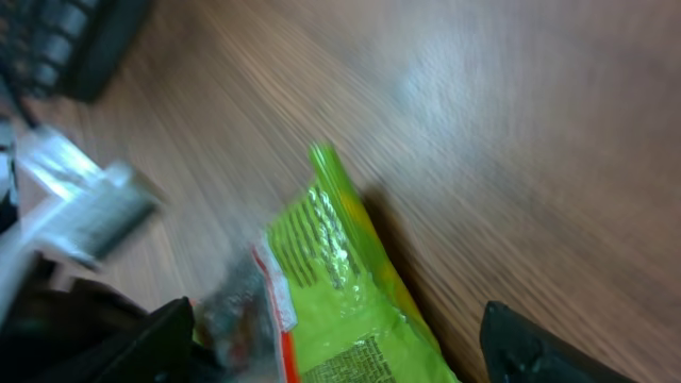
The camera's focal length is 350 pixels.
[INFO] the spot at 328,222 camera distance: 14.9 cm.
[INFO] true distance the spot at 422,72 to the spot at 54,120: 53.6 cm.
[INFO] farther one between the spot at 429,143 and the spot at 54,120: The spot at 54,120.
[INFO] sensor-to-spot at 391,116 distance: 16.9 cm.
[INFO] the spot at 120,233 compared to the spot at 422,72, nearer: The spot at 120,233.
